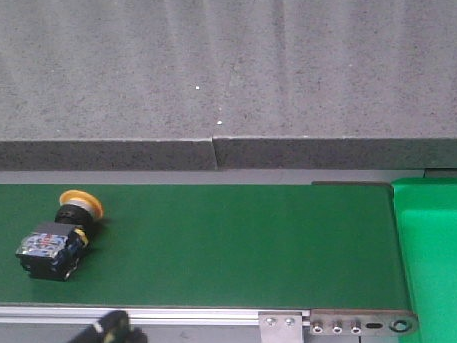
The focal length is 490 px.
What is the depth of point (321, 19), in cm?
73.6
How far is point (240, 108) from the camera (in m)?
0.546
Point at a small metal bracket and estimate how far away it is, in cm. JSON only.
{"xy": [281, 327], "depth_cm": 38.0}
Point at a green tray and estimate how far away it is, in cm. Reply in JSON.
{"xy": [195, 247], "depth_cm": 42.3}
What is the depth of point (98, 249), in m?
0.425
